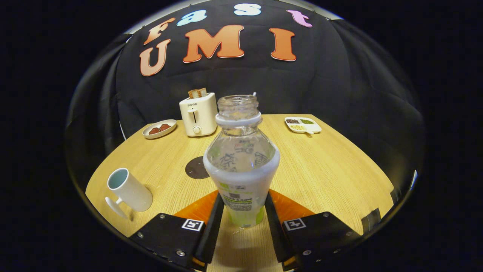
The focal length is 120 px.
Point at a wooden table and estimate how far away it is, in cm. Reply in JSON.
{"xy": [332, 170], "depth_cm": 24.8}
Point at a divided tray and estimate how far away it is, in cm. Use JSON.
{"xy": [302, 125], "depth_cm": 49.1}
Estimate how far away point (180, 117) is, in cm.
72.2
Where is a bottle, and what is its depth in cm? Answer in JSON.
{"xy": [242, 158], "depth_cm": 7.6}
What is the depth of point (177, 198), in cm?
19.1
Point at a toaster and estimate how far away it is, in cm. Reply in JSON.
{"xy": [197, 114], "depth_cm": 40.4}
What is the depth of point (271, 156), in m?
0.083
